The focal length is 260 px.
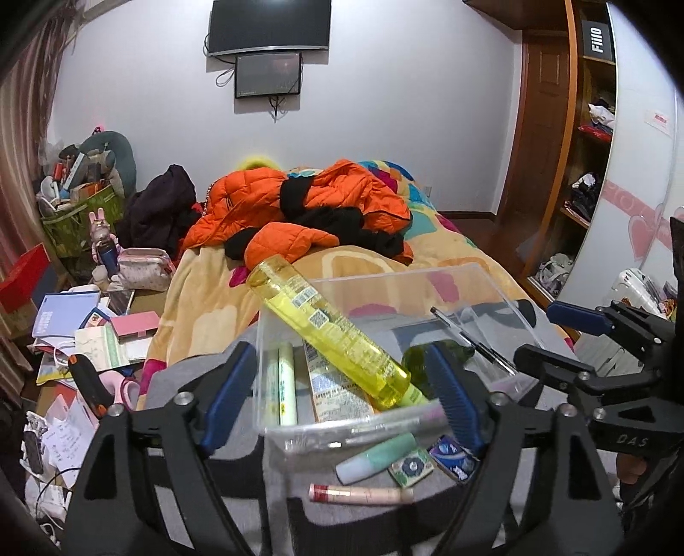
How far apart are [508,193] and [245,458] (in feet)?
8.662

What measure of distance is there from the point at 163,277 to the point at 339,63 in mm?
1583

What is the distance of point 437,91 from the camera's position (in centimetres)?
151.1

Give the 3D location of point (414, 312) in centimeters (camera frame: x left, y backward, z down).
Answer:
(-9.0, -32.0, 4.5)

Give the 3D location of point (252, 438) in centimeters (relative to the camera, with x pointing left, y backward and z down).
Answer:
(8.2, -19.7, 14.8)

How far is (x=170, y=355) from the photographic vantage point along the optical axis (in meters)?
0.452

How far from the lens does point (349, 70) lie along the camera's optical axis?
4.336 ft

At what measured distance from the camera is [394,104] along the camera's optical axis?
60.14 inches

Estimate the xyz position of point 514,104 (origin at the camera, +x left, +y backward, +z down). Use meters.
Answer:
(-1.558, -1.603, -1.557)

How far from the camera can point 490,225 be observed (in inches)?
87.10

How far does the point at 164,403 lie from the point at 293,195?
59.6 centimetres

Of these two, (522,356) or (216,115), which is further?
(216,115)

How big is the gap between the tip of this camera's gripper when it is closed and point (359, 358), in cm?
8.8

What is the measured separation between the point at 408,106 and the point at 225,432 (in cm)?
202.0

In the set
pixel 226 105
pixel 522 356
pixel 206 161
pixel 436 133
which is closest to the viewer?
pixel 522 356

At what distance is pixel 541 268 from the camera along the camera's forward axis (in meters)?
1.305

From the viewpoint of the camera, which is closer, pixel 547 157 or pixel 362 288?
pixel 362 288

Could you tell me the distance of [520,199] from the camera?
1.875m

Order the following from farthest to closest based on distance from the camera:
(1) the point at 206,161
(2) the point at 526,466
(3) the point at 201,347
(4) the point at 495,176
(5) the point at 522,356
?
(4) the point at 495,176 > (1) the point at 206,161 > (3) the point at 201,347 > (2) the point at 526,466 > (5) the point at 522,356

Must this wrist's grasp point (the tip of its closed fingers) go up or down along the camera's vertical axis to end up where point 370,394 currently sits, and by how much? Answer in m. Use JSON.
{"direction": "down", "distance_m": 0.067}

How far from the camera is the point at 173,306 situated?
1.917 ft

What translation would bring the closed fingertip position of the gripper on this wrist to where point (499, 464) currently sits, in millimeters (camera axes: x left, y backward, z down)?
(-40, 86, 13)

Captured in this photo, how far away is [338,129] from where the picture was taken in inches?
61.64

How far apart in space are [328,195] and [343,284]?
1.608 feet

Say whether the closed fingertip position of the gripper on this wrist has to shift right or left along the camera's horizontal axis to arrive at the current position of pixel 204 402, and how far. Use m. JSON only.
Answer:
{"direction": "left", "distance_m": 0.045}

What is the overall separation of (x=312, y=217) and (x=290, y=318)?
430mm

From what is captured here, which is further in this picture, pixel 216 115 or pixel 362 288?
pixel 216 115
